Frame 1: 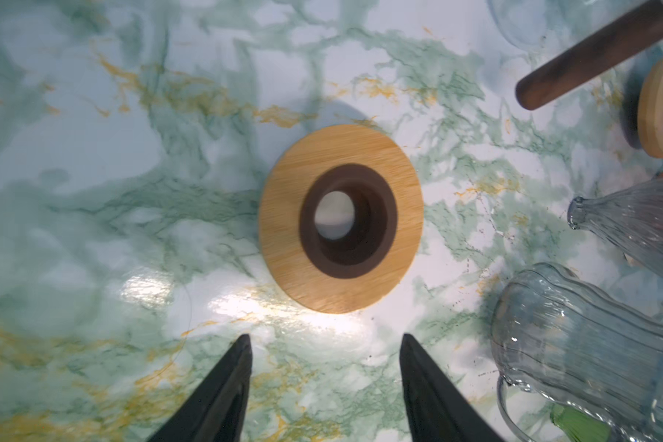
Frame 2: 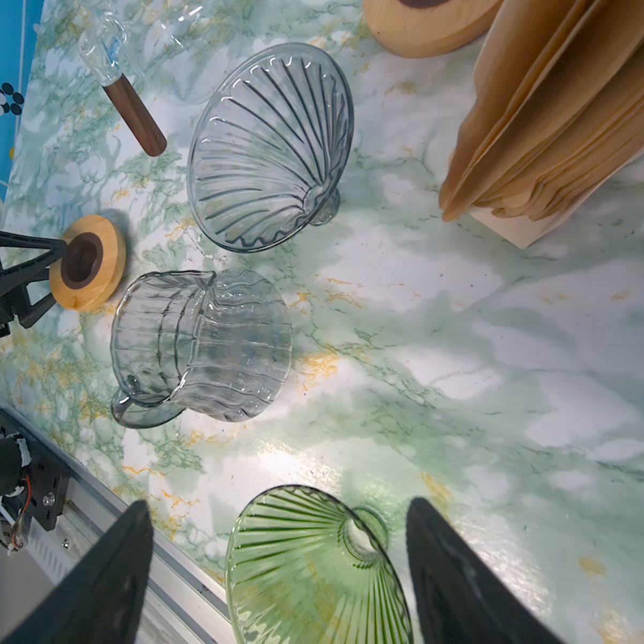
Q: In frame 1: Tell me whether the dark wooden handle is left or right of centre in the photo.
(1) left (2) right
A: 2
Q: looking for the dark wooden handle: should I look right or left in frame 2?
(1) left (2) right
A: 1
